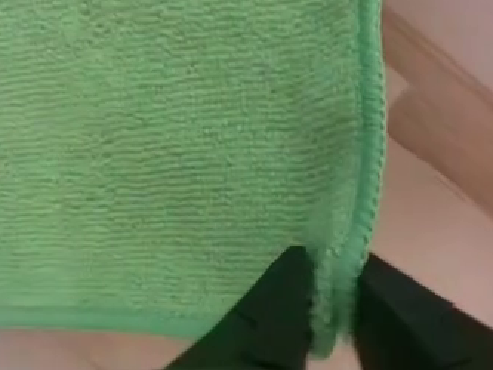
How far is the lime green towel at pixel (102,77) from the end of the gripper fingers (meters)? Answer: Approximately 0.08 meters.
